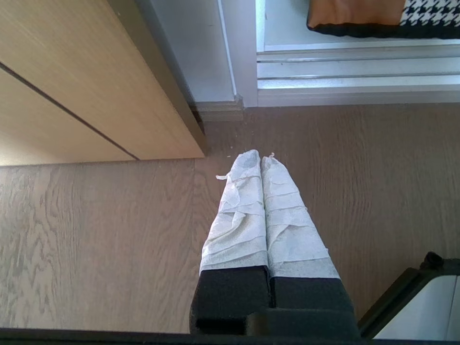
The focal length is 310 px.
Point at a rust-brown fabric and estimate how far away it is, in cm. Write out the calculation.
Pixel: (383, 15)
Edges: (308, 13), (401, 13)
Size in pixels = 401 − 308 = 93 px
Physical size ≈ 17.5 cm
Depth = focal length × physical size ÷ size in pixels = 310 × 17.5 ÷ 93 = 58.3 cm
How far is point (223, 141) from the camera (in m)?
0.72
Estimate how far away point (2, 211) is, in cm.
73.0
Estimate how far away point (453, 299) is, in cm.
38.6
